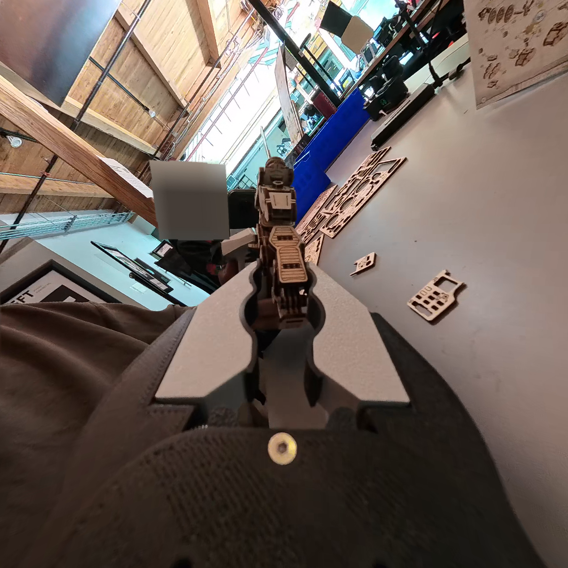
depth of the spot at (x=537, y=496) 8.7 cm
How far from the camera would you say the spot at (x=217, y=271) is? 128.5 cm
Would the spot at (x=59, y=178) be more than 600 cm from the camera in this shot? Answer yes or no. No
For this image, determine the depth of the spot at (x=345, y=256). 33.0 cm
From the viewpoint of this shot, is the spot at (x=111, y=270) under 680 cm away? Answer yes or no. Yes
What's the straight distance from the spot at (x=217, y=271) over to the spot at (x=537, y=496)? 128.8 cm
